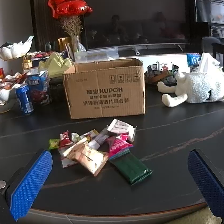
**Question:** Looking at this photo, what's the depth of the dark green packet near column 131, row 168? Report lengths in millimetres. No need to be exact.
**Answer:** 303

**Question:** the box near column 104, row 90 how wide
Report lengths in millimetres. No need to be exact.
**Answer:** 230

